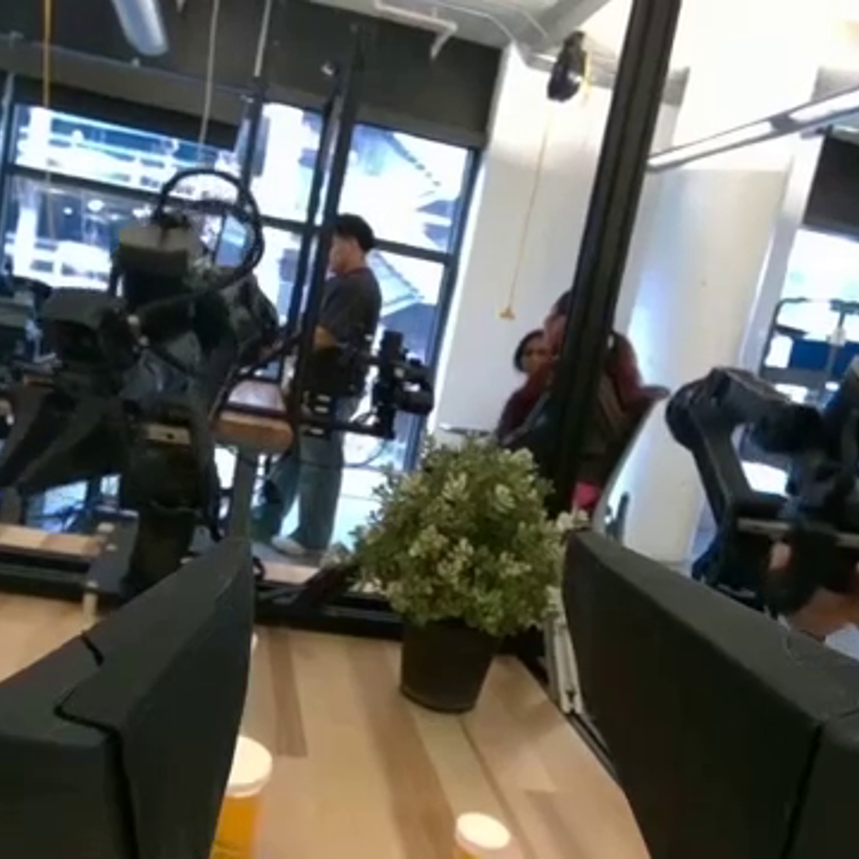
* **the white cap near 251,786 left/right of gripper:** left
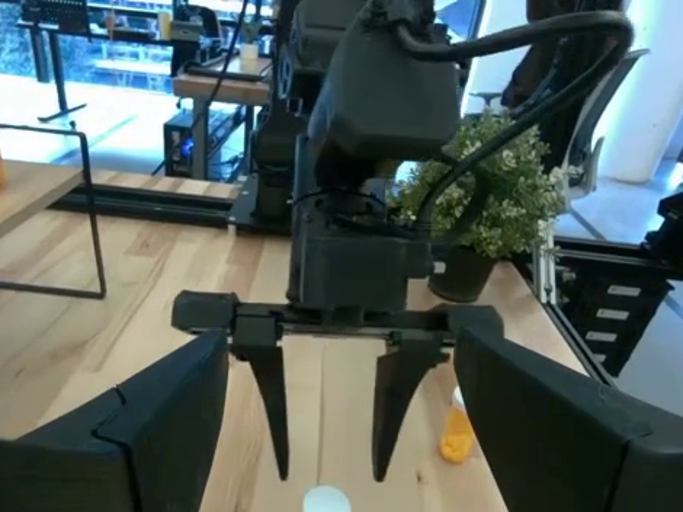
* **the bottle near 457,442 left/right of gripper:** right
